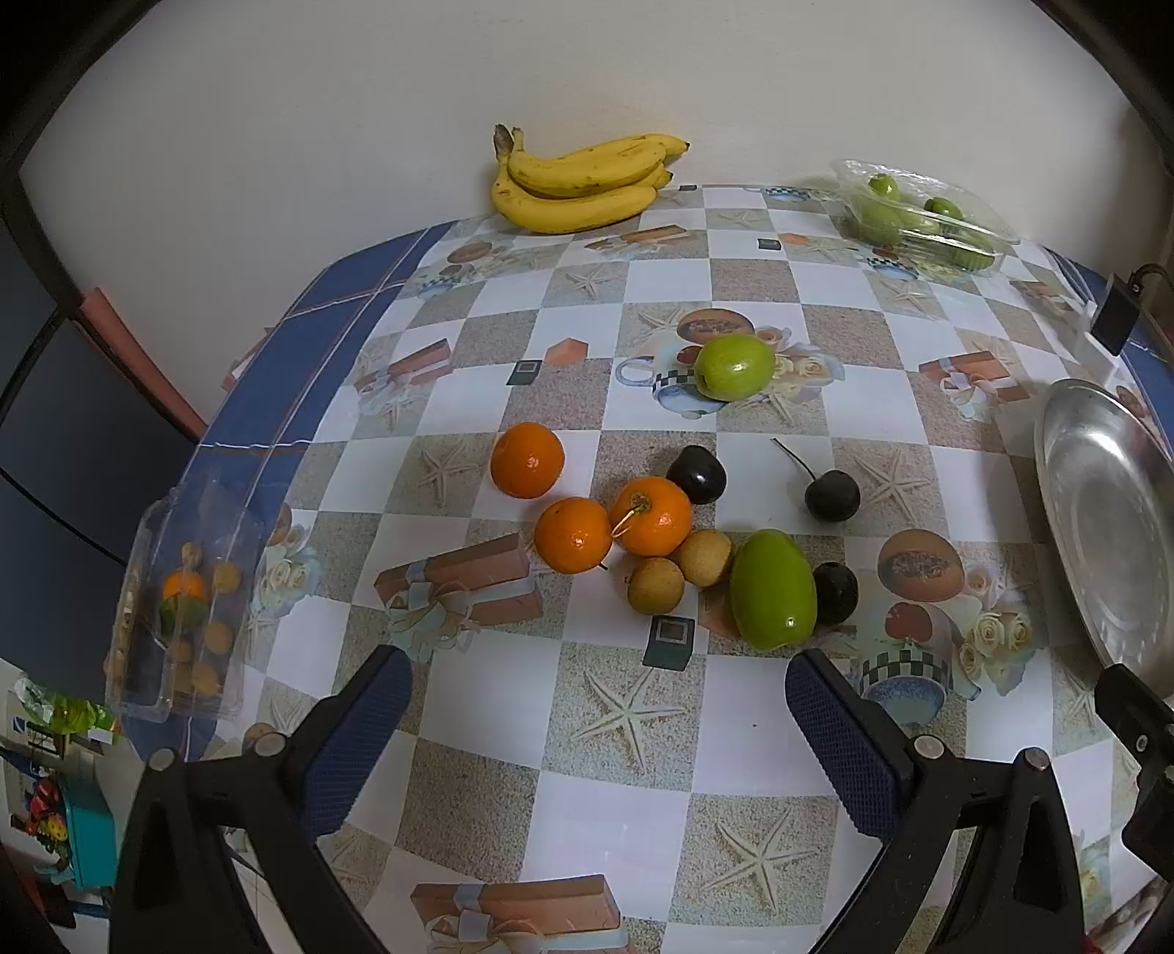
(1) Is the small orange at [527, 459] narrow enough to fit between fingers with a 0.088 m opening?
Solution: Yes.
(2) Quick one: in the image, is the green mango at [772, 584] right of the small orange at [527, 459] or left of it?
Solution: Right.
